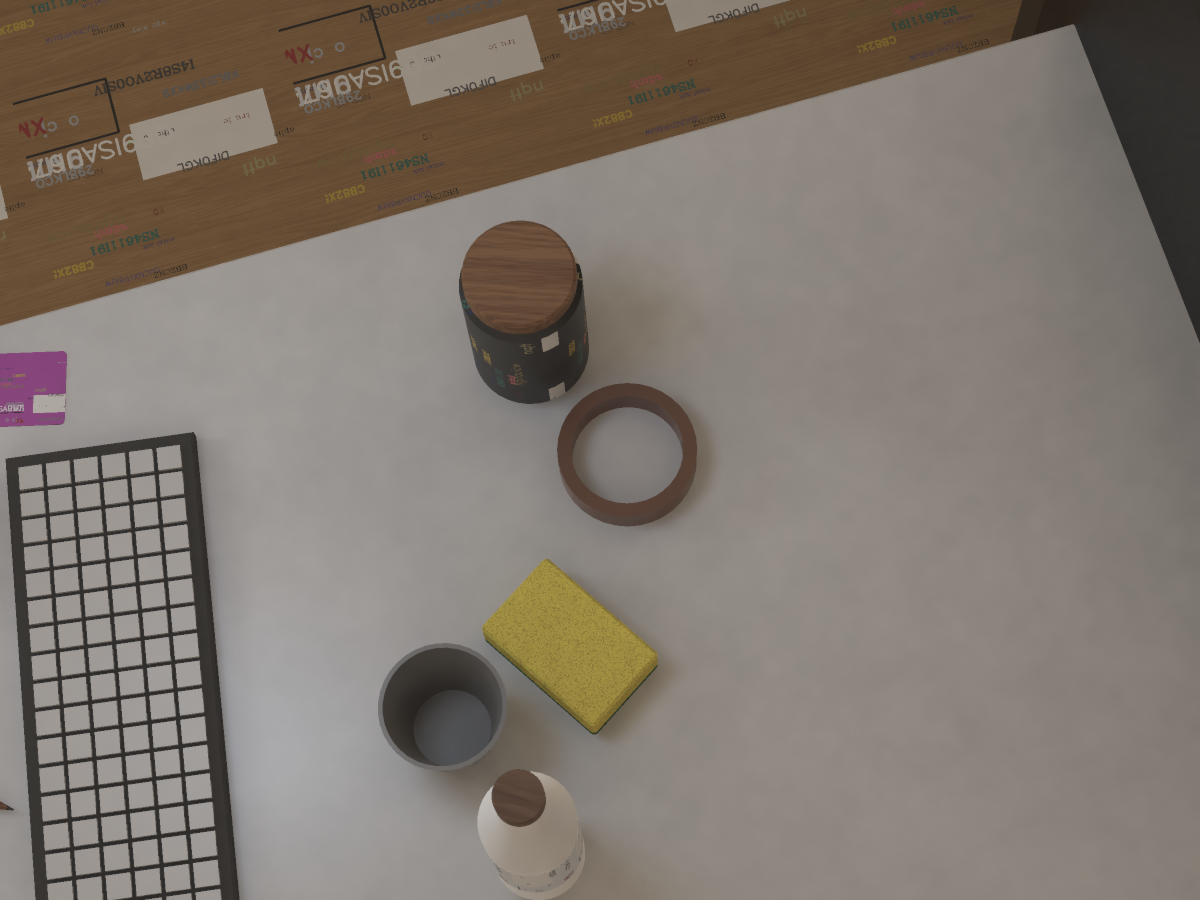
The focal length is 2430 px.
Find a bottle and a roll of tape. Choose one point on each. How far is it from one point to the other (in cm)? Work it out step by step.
Bottle: pixel (532, 834), depth ≈ 140.7 cm
Roll of tape: pixel (623, 400), depth ≈ 166.1 cm
Difference in the image plane ≈ 26.2 cm
Depth difference = 166.1 - 140.7 = 25.4 cm
Total distance = sqrt(difference in the image plane^2 + depth difference^2) = sqrt(26.2^2 + 25.4^2) = 36.5 cm
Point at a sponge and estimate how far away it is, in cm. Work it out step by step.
Position in the image: (570, 646)
Opposite edges: (511, 594), (629, 697)
Size in the image = sqrt((629 - 511)^2 + (697 - 594)^2) = 157 px
True size ≈ 10.4 cm
Depth = focal length * true size / size in the image = 2430 * 10.4 / 157 = 161.0 cm
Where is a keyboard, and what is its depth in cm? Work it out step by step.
Position in the image: (120, 674)
Opposite edges: (21, 684), (217, 665)
Size in the image = sqrt((217 - 21)^2 + (684 - 665)^2) = 197 px
True size ≈ 13.1 cm
Depth = focal length * true size / size in the image = 2430 * 13.1 / 197 = 161.6 cm
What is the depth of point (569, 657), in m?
1.59
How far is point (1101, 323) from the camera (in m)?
1.69
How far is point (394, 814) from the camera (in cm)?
159.6
